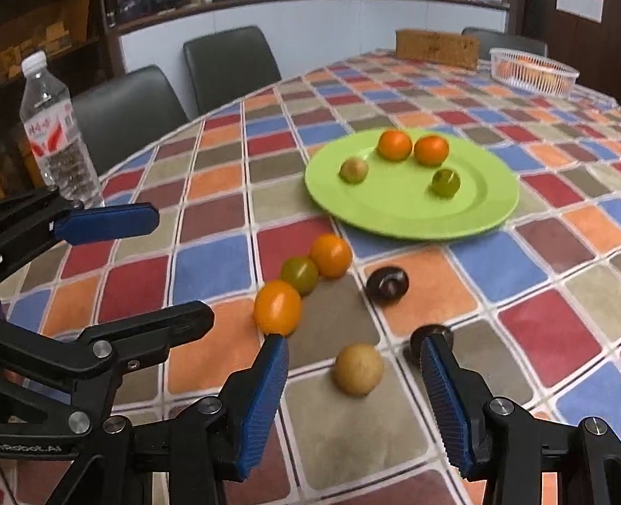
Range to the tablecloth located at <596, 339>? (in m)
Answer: About 0.175 m.
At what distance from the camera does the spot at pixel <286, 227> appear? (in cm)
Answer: About 30.6 cm.
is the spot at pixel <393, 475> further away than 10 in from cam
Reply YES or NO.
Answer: NO.
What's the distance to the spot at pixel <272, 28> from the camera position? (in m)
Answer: About 1.233 m.
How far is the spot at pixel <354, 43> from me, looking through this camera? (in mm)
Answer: About 1777 mm.
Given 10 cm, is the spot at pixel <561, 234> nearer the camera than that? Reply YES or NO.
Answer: NO.
